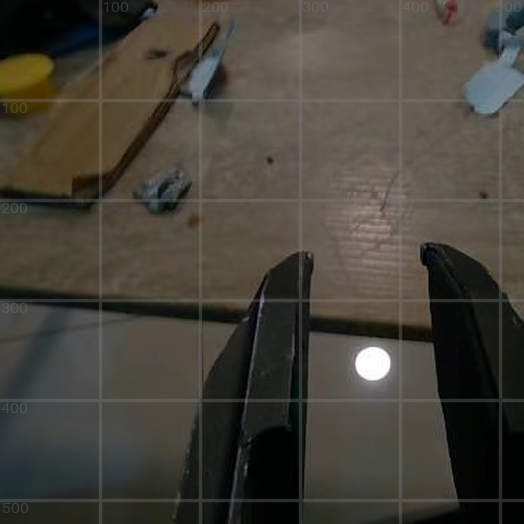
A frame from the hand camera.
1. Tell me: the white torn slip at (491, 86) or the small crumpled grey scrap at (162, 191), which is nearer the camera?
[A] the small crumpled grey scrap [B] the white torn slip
[A]
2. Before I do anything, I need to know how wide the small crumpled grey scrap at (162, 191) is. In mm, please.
19 mm.
